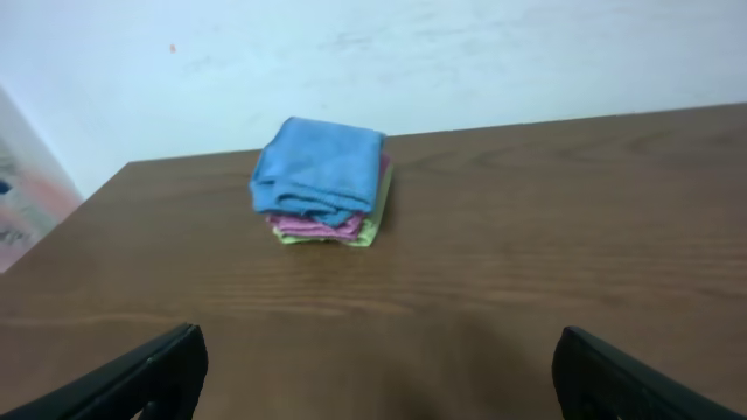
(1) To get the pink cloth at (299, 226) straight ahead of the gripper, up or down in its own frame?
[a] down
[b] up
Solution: a
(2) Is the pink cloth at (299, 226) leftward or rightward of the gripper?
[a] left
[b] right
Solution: a
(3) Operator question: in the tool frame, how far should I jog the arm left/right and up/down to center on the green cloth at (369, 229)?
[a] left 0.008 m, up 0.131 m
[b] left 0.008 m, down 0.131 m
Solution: b
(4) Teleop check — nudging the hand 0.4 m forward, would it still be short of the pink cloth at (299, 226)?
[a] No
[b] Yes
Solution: a
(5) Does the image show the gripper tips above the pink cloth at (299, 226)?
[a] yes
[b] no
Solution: b
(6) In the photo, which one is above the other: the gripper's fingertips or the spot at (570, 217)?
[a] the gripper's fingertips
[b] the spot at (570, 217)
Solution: b
